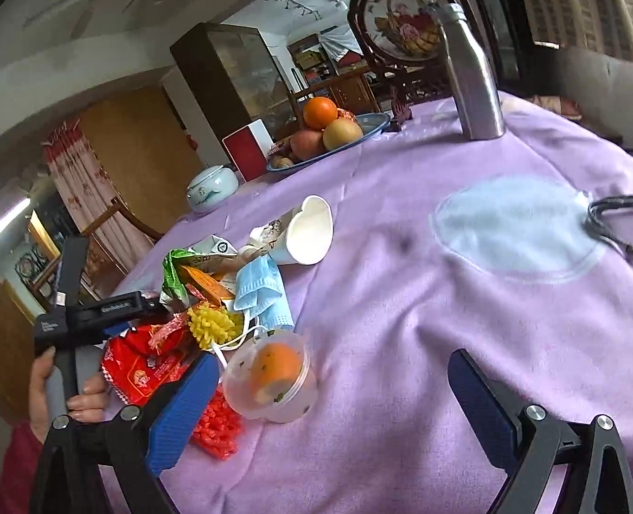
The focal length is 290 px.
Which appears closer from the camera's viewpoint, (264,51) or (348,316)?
(348,316)

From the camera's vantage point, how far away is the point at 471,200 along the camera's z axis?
22.5 cm

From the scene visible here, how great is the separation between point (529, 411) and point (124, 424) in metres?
0.12

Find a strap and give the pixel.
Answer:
[597, 218]

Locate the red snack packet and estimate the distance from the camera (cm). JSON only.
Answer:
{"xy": [148, 365], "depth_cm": 20.2}

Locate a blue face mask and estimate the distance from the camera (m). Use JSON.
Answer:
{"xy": [261, 296], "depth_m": 0.194}

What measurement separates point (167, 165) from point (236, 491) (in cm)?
259.9

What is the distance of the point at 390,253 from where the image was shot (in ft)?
0.70

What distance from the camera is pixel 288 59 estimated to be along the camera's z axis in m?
4.06

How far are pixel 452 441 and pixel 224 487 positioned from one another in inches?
4.54

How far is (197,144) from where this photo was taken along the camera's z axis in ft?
8.13

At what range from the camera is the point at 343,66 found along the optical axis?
411.5cm

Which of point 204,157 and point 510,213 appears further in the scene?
point 204,157

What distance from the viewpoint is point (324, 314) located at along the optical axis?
0.19 meters

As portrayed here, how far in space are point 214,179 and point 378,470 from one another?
25.61 inches

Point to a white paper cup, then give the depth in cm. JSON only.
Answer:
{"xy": [308, 231], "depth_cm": 24.4}

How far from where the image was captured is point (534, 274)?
0.14 metres

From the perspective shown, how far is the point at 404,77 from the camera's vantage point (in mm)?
467

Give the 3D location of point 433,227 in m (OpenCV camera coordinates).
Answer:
(0.094, -0.025, 0.217)

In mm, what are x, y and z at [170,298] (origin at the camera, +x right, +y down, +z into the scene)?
(-134, 36, 234)

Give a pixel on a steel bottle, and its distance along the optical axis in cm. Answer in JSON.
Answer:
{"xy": [472, 78], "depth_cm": 29.0}

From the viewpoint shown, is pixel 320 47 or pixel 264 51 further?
pixel 320 47
